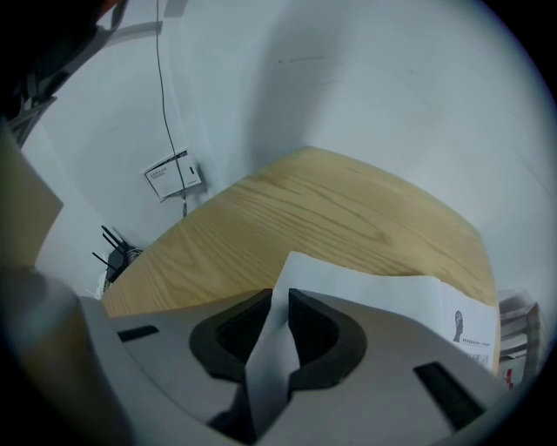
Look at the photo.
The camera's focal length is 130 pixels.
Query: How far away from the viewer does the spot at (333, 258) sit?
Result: 13.8 cm.
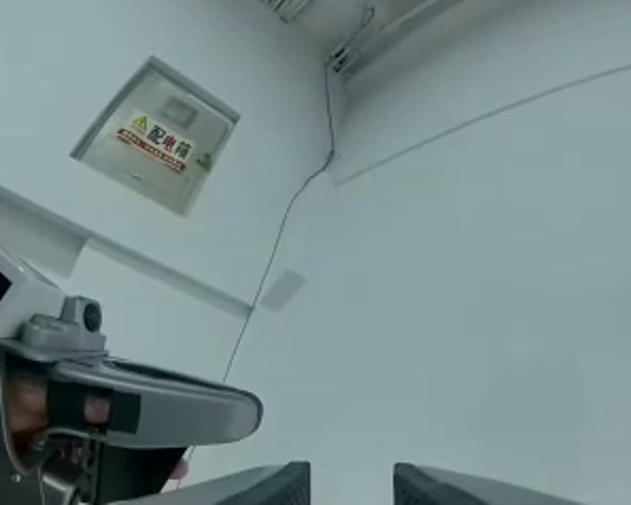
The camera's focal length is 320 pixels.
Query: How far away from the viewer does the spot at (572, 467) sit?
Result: 36.6 cm.
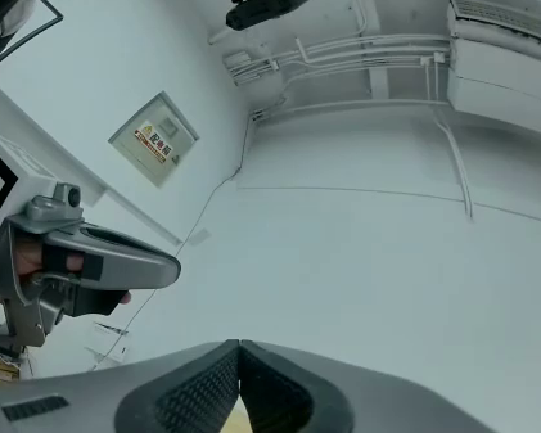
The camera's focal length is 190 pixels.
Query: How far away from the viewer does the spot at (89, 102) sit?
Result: 78.0 cm.
